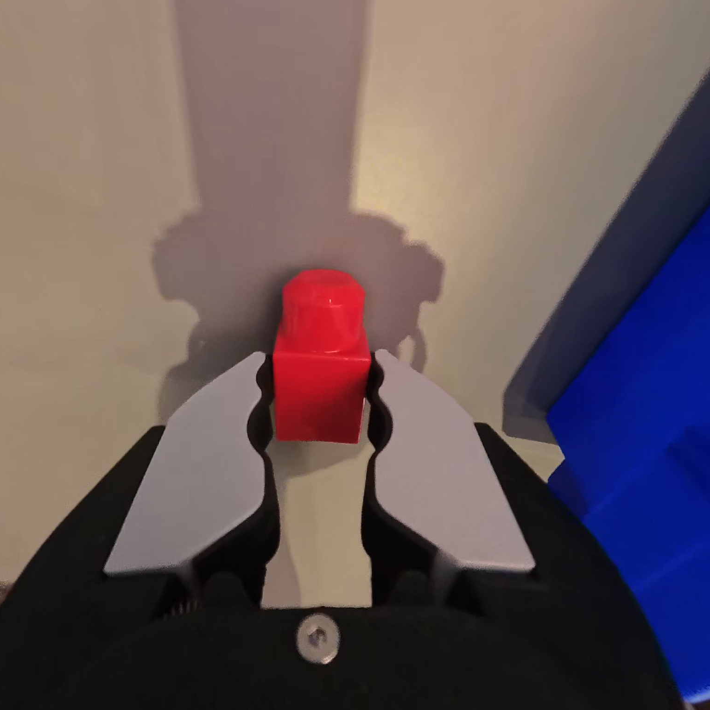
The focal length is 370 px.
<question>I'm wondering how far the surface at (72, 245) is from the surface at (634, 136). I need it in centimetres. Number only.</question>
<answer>18.2</answer>
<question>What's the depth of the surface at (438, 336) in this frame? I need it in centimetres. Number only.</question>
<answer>15.4</answer>
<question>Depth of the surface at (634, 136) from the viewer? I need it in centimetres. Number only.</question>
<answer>12.1</answer>
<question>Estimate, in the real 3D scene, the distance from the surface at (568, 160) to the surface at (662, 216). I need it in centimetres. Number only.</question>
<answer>4.0</answer>
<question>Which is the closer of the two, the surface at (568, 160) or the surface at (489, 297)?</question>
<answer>surface at (568, 160)</answer>
